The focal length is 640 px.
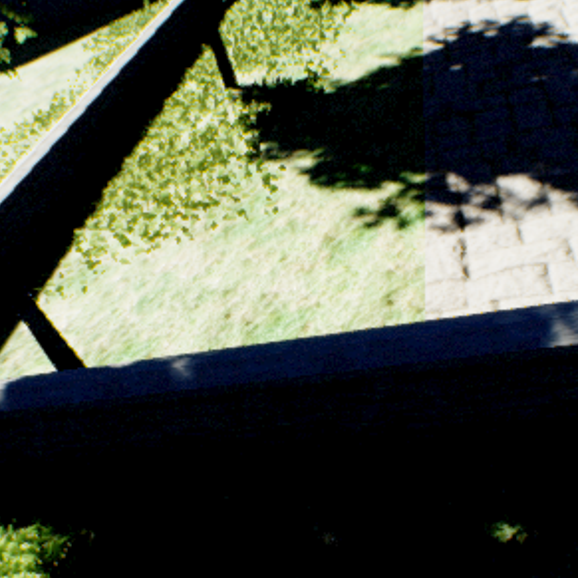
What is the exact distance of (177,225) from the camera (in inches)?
301

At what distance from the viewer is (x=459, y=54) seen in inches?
364

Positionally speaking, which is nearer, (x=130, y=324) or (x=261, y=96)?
(x=130, y=324)

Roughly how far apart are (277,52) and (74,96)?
5044 millimetres

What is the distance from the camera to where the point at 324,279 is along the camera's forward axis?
19.4ft

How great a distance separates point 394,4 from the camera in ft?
39.9

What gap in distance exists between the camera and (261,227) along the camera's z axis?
7.07m

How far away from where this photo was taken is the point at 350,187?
7.17 m

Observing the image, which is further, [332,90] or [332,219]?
[332,90]

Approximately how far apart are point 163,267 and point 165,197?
67.1 inches

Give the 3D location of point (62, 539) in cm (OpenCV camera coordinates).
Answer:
(-158, 174, 420)

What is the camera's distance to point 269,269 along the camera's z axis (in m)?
6.34

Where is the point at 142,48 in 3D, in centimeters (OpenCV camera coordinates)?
(-274, -437, 1243)

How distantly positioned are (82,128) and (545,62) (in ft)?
21.5

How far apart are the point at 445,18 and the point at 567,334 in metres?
8.55

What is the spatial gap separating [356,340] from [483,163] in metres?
3.66

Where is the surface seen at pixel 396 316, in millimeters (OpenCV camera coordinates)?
(864, 246, 5161)

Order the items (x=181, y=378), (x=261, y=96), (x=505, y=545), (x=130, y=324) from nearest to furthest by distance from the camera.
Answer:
(x=505, y=545) < (x=181, y=378) < (x=130, y=324) < (x=261, y=96)

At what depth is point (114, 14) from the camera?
21.3 m

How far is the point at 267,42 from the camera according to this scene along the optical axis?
12746 millimetres

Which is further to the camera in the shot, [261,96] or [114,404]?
[261,96]

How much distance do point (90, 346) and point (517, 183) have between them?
438cm

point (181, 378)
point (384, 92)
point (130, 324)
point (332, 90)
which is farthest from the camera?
point (332, 90)
